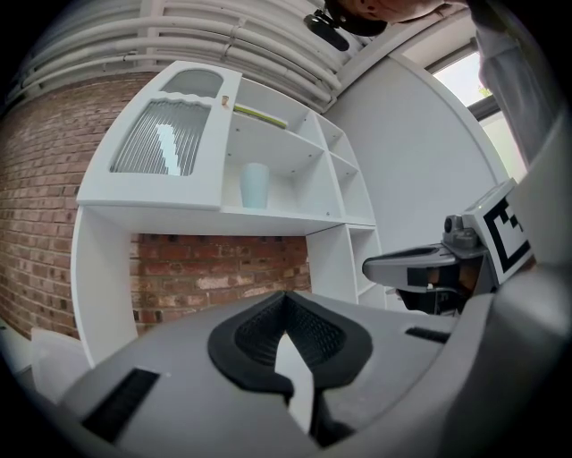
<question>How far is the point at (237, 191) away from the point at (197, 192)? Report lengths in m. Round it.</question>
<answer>0.32 m.</answer>
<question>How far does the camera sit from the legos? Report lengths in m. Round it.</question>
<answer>Can't see any legos.</answer>
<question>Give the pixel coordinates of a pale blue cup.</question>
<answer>(254, 185)</answer>
